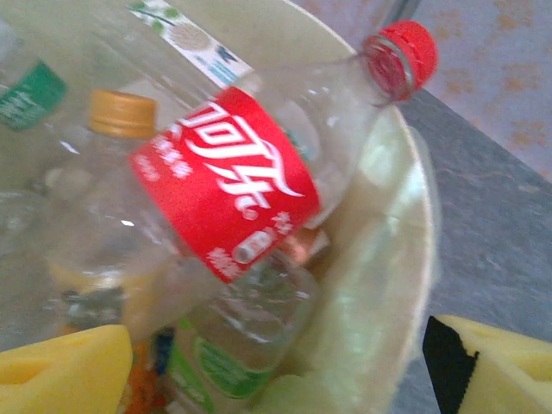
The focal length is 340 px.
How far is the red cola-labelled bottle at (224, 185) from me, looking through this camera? ~11 centimetres
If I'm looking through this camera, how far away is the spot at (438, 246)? ~48 centimetres
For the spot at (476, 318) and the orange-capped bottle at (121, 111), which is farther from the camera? the spot at (476, 318)
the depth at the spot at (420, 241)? ~13 centimetres
